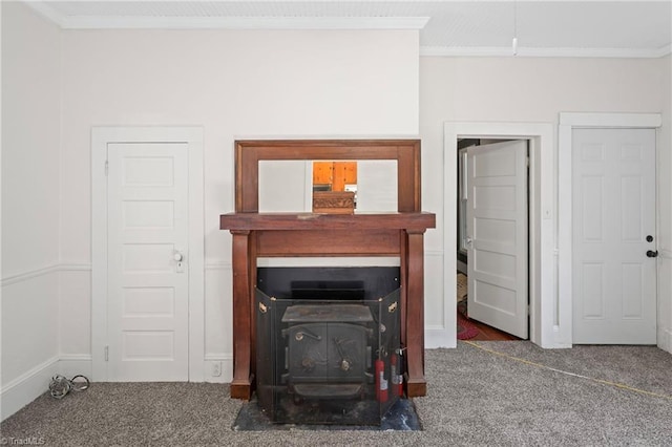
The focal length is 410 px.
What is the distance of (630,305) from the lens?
3.77 metres

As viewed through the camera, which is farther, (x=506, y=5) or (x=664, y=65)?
(x=664, y=65)

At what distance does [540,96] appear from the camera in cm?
369

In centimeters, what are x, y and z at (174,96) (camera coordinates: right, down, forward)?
(-119, -94, 302)

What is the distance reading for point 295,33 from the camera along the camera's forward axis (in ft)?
9.94

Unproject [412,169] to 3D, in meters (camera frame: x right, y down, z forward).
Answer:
(0.54, -0.39, 2.92)

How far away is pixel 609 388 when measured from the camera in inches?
113

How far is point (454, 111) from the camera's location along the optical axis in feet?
12.1

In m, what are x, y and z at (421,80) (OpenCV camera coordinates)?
(0.77, -1.30, 3.69)

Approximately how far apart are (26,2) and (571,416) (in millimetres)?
4380

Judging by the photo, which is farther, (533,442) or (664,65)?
(664,65)

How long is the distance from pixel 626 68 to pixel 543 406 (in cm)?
306

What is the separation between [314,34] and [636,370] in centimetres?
359

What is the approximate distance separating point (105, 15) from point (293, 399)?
2963 mm

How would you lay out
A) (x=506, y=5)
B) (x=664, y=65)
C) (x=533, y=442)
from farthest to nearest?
(x=664, y=65)
(x=506, y=5)
(x=533, y=442)

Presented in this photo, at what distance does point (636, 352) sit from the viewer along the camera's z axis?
360cm

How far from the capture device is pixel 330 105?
303cm

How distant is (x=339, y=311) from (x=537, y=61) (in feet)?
9.59

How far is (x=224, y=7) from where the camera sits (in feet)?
9.32

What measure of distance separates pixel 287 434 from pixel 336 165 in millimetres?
1756

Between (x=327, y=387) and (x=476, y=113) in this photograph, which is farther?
(x=476, y=113)

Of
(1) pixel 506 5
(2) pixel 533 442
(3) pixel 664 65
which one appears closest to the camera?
(2) pixel 533 442

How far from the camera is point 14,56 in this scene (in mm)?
2602
